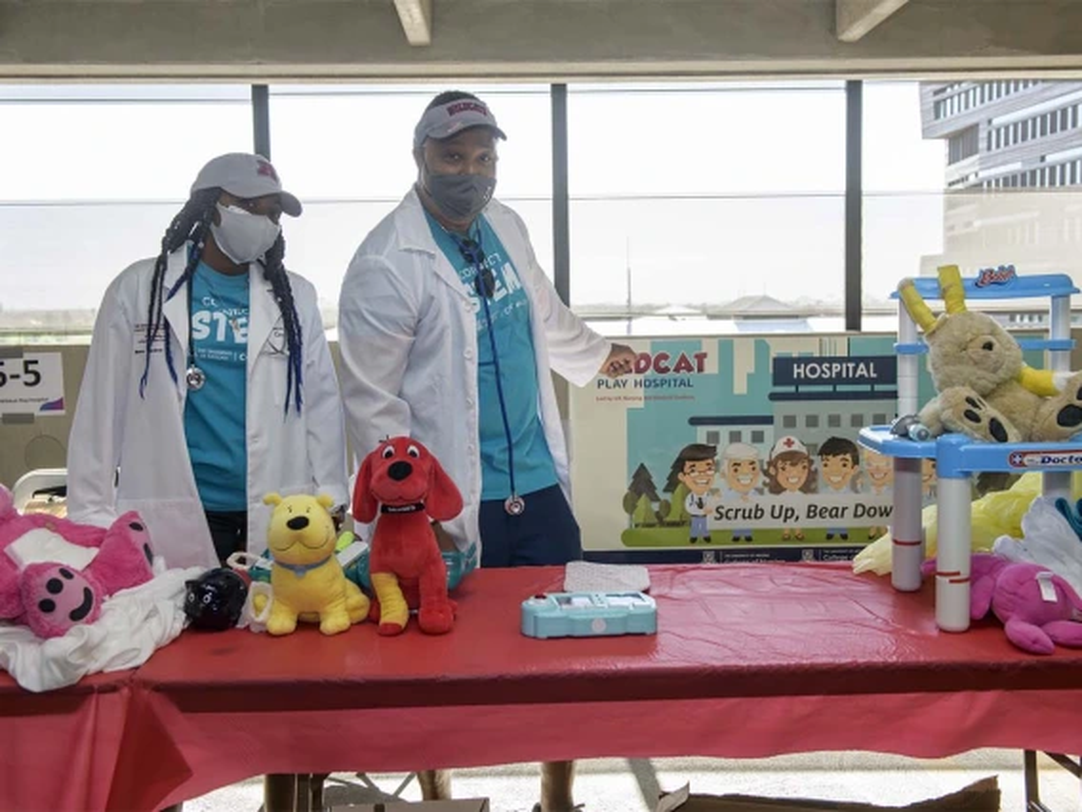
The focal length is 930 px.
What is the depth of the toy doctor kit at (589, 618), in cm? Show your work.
Edges: (520, 615), (657, 615)
Real size ≈ 20.2 cm
Size in the image = 657 - 520 = 137 px
Depth = focal length × real size / size in the image = 930 × 20.2 / 137 = 137.1 cm
